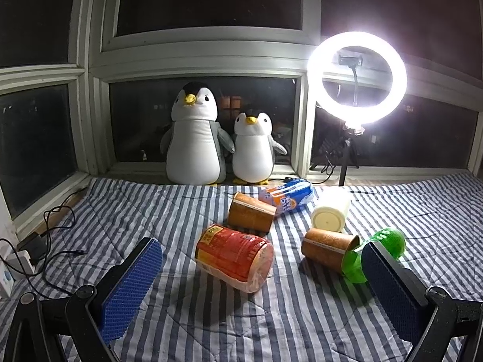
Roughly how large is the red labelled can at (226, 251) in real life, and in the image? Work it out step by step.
Actual span: about 12.0 cm
Edge pixels: (199, 238), (269, 273)
Span in pixels = sqrt((269 - 199)^2 + (273 - 238)^2) = 78 px
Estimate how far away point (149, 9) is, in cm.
60.4
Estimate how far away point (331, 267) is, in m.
0.375
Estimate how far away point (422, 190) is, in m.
0.683
